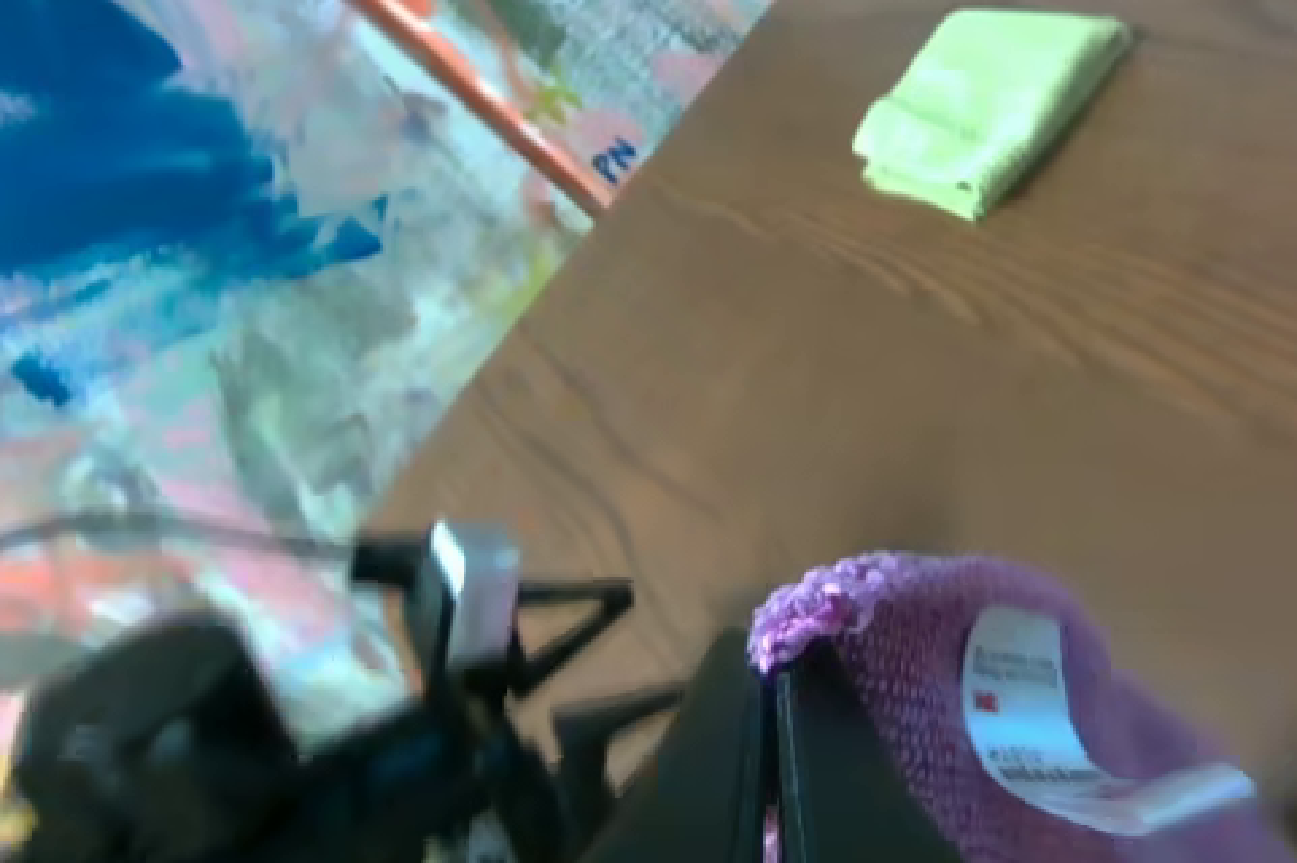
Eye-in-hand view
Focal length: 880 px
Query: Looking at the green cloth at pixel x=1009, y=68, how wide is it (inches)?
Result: Probably around 5.7 inches.
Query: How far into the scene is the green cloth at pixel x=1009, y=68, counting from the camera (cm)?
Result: Roughly 55.1 centimetres from the viewpoint.
